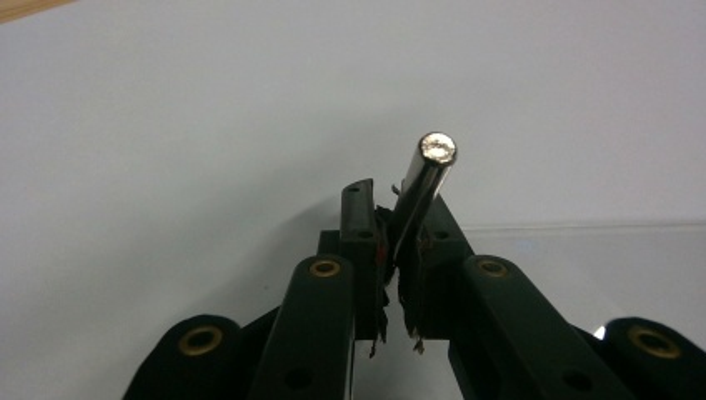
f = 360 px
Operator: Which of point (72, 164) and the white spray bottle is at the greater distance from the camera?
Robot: No white spray bottle visible
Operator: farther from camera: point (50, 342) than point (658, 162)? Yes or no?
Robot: No
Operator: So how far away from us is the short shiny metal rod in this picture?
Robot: 2.7 inches
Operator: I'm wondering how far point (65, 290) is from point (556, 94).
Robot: 7.8 inches
